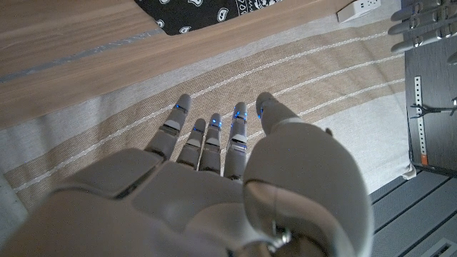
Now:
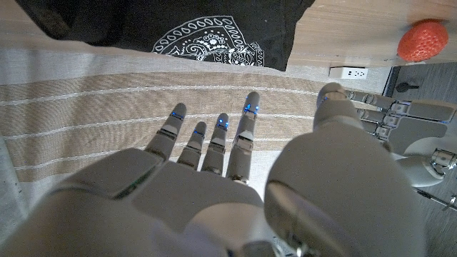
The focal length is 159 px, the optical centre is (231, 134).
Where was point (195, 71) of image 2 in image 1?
[203, 72]
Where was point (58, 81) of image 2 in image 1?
[73, 139]
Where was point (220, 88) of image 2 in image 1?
[234, 80]
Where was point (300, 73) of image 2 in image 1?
[309, 31]
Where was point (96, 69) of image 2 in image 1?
[107, 111]
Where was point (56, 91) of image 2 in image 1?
[73, 150]
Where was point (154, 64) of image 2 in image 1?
[162, 82]
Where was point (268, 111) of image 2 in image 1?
[292, 83]
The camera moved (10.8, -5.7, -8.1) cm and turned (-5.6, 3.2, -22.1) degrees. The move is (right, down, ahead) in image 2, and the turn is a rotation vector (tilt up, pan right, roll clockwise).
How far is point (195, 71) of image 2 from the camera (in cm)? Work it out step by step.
Match in image 1: (203, 72)
Lens distortion: small, but non-square pixels can throw off triangulation
Depth by eye ~ 62.2 cm
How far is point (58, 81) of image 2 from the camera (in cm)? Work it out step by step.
Match in image 1: (73, 139)
Lens distortion: small, but non-square pixels can throw off triangulation
Depth by eye ~ 54.1 cm
